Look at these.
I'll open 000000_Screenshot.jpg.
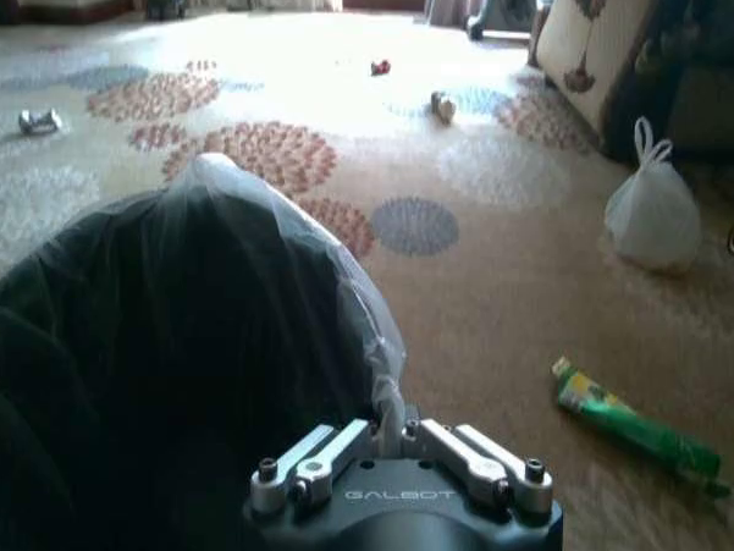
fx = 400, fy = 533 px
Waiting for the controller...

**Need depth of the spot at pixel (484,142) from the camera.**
150.0 cm

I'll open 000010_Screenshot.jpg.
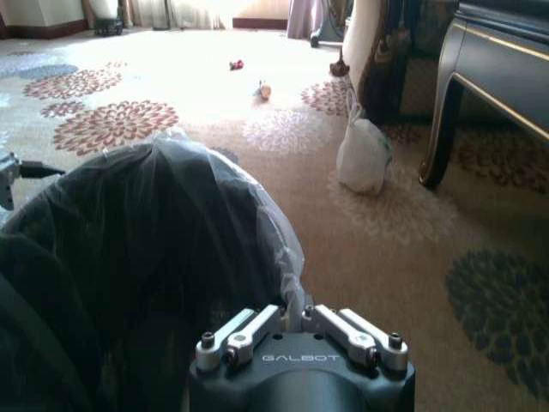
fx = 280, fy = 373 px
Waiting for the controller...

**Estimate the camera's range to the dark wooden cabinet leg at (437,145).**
93.6 cm

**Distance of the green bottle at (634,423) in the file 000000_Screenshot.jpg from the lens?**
60.4 cm

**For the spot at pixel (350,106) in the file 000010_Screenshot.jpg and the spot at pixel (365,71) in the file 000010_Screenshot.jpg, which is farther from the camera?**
the spot at pixel (350,106) in the file 000010_Screenshot.jpg

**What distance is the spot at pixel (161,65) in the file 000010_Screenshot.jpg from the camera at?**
222.2 cm

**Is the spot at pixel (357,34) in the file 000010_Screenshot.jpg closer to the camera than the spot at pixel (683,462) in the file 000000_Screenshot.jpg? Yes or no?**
no

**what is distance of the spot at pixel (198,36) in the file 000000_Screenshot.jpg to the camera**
266.8 cm

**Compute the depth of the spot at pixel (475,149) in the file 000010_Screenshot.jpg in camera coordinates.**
124.3 cm

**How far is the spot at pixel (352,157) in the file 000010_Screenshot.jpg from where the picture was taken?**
96.8 cm

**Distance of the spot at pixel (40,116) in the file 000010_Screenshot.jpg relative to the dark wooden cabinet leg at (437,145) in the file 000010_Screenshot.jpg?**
186.9 cm

